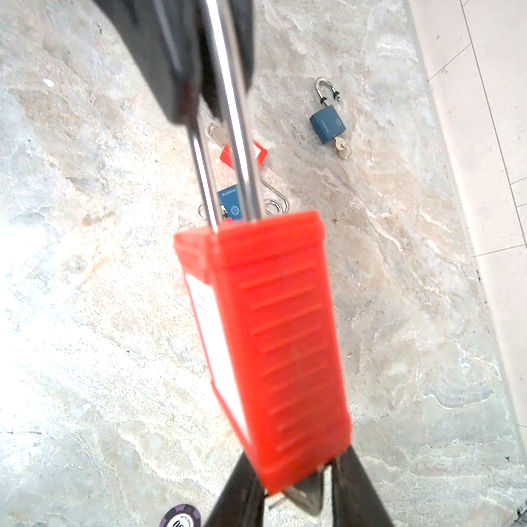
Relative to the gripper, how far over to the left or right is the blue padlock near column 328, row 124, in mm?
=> Right: 59 millimeters.
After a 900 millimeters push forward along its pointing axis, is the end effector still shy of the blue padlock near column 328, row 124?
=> No.
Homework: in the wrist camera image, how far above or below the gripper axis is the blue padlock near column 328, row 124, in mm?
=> Up: 87 millimeters.
